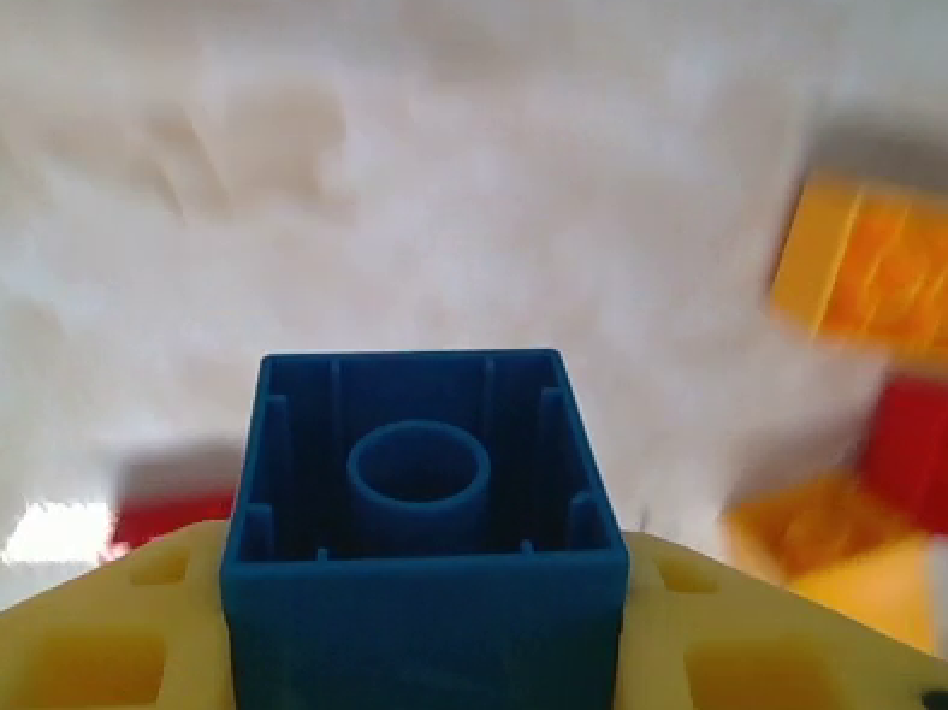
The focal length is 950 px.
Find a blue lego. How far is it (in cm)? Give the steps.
Position in the image: (424, 569)
Opposite edges: (220, 581), (626, 581)
Size in the image = 626 - 220 = 406 px
Actual size ≈ 3.1 cm
Depth = focal length × actual size / size in the image = 950 × 3.1 / 406 = 7.3 cm
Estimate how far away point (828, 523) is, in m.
0.21
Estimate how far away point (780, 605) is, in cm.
7.5
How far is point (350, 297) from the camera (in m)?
0.20
